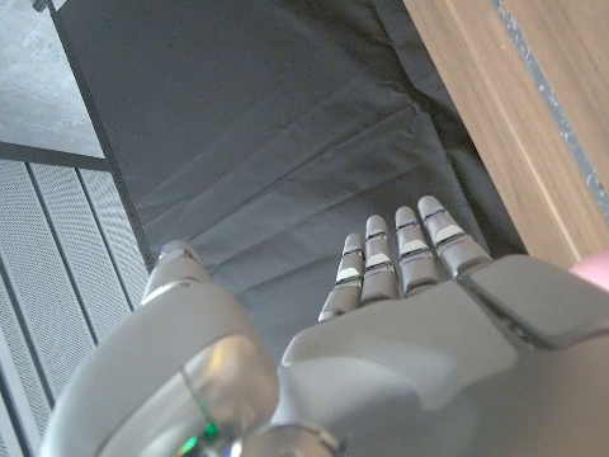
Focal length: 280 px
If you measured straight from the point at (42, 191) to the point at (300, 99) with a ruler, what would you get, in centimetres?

134.8

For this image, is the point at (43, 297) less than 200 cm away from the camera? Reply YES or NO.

YES.

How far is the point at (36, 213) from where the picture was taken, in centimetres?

129.6

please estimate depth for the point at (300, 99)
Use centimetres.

61.3

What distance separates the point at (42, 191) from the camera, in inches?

53.0

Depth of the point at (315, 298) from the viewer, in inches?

24.6

